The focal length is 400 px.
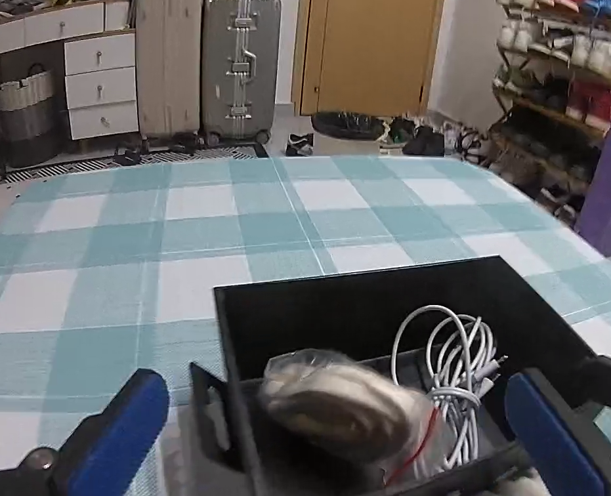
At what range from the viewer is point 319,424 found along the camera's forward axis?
0.538 feet

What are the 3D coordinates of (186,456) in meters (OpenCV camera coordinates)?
(-0.064, 0.108, 0.185)

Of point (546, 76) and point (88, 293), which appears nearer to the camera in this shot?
point (88, 293)

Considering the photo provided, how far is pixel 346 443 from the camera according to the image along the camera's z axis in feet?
0.534

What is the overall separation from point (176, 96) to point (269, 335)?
1.732 meters

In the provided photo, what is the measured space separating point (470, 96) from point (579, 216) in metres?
1.207

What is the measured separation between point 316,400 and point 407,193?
36.6cm

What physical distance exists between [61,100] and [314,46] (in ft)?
4.672

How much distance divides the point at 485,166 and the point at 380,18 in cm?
113.0

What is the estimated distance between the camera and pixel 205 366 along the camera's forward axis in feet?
0.784

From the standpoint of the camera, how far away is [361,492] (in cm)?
17.3

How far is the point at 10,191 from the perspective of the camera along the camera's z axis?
54.83 inches

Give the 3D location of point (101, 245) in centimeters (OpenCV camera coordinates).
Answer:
(-19.0, -0.3, 34.2)

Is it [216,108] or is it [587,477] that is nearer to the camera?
[587,477]

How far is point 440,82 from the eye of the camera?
2420 mm

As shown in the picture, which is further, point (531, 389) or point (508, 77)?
point (508, 77)

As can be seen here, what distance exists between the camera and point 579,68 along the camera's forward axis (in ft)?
3.654

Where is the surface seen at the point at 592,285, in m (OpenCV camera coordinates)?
(0.296, 0.038, 0.339)

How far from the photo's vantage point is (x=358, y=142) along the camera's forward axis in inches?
48.26

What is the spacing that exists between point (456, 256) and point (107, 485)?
14.02 inches

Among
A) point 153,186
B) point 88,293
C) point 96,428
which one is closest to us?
point 96,428

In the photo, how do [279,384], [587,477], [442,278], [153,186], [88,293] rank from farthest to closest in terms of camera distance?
[153,186] → [88,293] → [442,278] → [279,384] → [587,477]

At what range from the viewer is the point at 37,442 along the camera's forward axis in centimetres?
17.2
